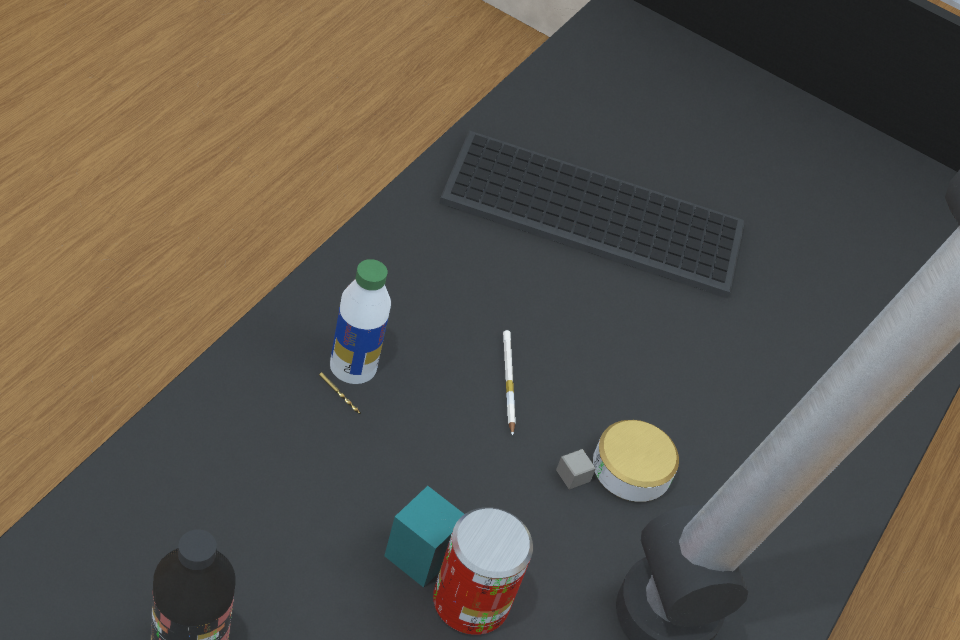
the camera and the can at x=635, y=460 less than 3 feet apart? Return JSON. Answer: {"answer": false}
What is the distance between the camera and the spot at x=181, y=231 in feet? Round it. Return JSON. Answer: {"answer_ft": 9}
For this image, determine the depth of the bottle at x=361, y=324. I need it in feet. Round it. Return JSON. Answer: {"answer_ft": 5}
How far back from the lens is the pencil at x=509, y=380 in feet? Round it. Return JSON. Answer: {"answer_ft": 5}
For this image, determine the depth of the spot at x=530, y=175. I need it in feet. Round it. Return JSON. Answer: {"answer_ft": 6}
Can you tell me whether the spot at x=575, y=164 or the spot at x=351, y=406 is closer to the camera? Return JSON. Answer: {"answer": "spot at x=351, y=406"}
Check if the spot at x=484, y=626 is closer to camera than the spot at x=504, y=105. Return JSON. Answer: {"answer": true}
